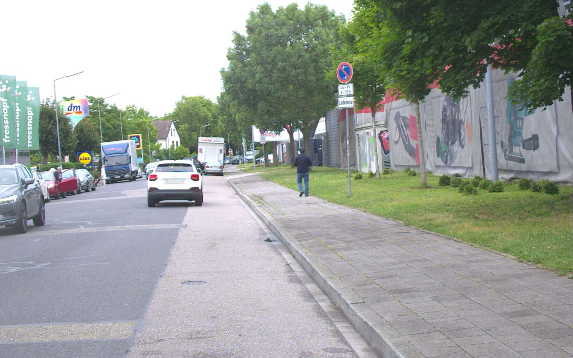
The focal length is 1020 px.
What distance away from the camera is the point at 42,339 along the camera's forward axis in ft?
28.5

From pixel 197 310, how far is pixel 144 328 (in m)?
1.05

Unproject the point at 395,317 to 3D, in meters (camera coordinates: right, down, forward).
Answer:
(0.95, 1.21, 8.77)

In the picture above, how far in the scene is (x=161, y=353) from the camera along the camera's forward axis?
794 centimetres

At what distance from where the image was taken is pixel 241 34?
62.6 meters

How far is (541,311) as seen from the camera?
8389 mm

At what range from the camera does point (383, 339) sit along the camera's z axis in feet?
26.4

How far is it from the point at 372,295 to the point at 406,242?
195 inches

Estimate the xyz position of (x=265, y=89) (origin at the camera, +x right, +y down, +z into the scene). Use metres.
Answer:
(-1.11, -5.00, 60.00)

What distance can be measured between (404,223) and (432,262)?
6251 millimetres

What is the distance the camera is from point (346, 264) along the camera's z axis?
13.0 m

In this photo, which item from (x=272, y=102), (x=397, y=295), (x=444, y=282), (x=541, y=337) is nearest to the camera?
(x=541, y=337)

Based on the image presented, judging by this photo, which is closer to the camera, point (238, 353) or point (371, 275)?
point (238, 353)

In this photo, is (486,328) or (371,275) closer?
(486,328)

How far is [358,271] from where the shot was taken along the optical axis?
40.0 ft

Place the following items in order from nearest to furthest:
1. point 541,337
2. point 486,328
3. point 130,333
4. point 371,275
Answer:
point 541,337 → point 486,328 → point 130,333 → point 371,275

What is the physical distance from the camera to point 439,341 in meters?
7.65

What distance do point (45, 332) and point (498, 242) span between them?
21.7 ft

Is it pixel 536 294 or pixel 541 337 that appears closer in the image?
pixel 541 337

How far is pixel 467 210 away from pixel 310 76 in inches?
1570

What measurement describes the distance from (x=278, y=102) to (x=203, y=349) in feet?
173

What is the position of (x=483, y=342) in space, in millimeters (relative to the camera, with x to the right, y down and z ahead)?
(1439, 1204, 7393)

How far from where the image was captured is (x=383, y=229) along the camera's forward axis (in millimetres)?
17845
